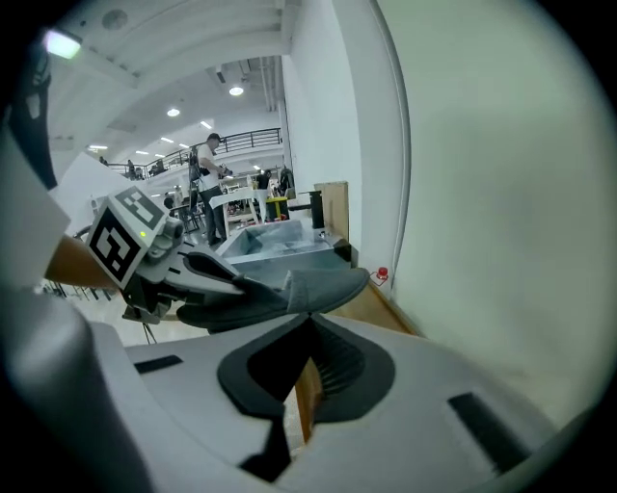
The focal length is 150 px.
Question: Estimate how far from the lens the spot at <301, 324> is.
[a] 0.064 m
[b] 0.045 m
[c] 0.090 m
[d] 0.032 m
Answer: c

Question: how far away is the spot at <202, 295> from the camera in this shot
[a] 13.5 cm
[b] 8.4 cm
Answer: a

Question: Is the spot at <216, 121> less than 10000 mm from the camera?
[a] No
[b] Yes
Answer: b

